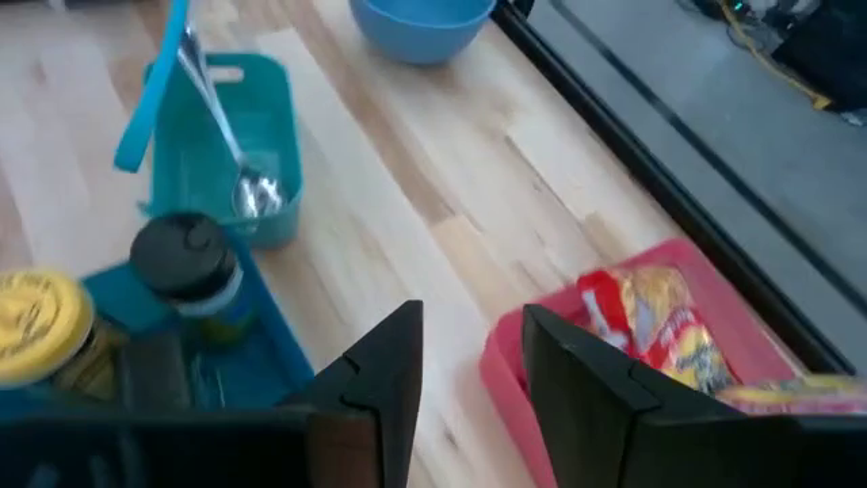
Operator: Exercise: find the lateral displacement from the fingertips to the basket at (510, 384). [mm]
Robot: 36 millimeters to the right
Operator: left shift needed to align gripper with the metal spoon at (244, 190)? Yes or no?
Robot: yes
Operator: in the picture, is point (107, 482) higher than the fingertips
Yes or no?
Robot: no
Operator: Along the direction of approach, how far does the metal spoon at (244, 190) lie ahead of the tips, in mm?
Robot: 230 millimeters
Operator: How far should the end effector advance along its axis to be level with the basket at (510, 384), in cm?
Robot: 12.5 centimeters
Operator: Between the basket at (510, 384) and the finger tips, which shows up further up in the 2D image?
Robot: the finger tips
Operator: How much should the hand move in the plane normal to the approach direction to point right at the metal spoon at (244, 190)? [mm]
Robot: 154 millimeters to the left; 22 millimeters down
